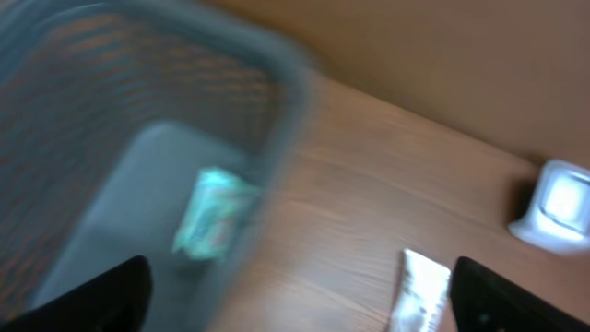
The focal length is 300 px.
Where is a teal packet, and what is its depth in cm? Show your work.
Pixel: (222, 197)
Opposite edges: (199, 260), (232, 173)
Apparent size = sqrt((232 - 199)^2 + (260 - 173)^2) = 93 px
Real size ≈ 14.1 cm
Distance from the camera = focal length * real size / apparent size = 300 * 14.1 / 93 = 45.5 cm
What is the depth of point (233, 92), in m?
0.37
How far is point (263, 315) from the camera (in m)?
0.46
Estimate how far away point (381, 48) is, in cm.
52.3
